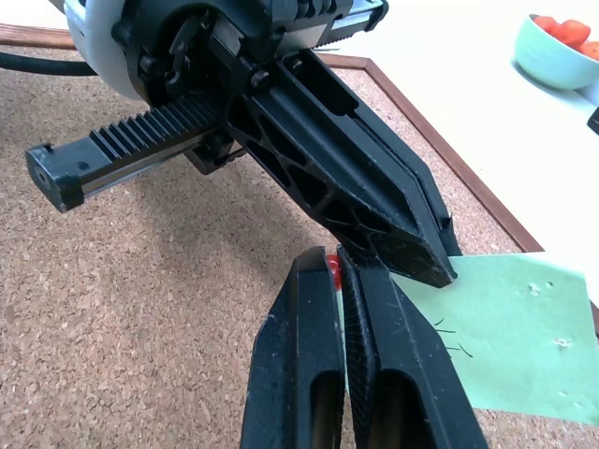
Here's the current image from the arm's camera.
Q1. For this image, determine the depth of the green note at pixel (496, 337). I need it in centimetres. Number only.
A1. 9.8

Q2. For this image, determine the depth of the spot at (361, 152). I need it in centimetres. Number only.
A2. 9.7

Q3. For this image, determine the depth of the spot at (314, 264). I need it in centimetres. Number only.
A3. 8.7

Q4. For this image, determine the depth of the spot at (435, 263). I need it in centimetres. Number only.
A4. 10.1

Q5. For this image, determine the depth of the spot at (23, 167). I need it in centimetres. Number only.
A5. 15.1

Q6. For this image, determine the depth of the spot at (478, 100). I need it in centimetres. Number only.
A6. 38.1

